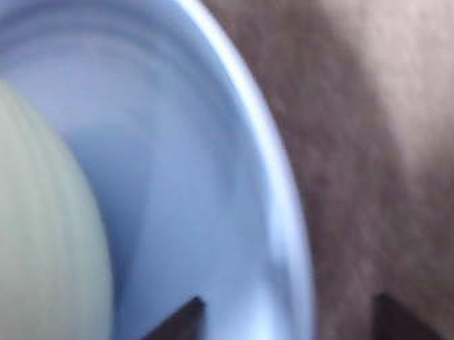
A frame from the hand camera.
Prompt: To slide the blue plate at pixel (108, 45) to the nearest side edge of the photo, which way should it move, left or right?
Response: left

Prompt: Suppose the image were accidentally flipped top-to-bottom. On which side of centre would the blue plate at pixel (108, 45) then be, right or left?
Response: left

